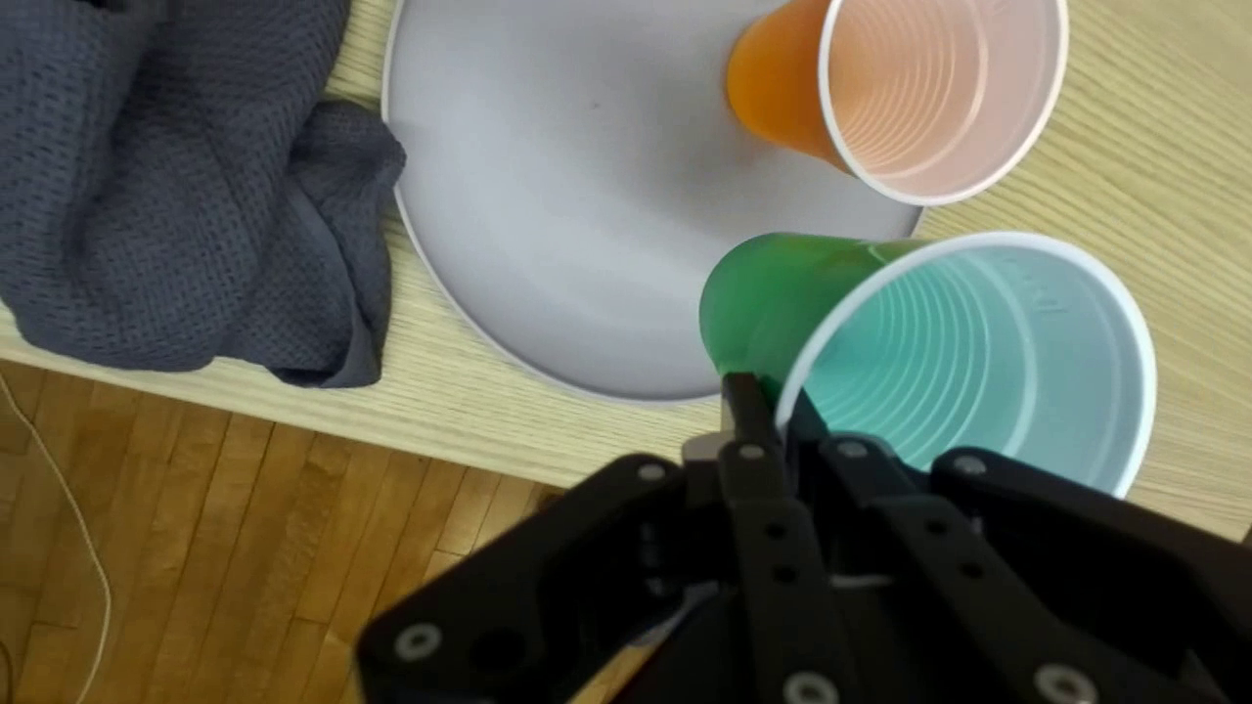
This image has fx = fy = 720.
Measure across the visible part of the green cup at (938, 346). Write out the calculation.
Actual span ≈ 12.7 cm
Endpoints: (699, 312), (1156, 377)
Apparent span = √((1156 - 699)² + (377 - 312)²) = 462 px
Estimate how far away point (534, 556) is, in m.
0.10
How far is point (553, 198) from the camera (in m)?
0.33
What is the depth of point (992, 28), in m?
0.26
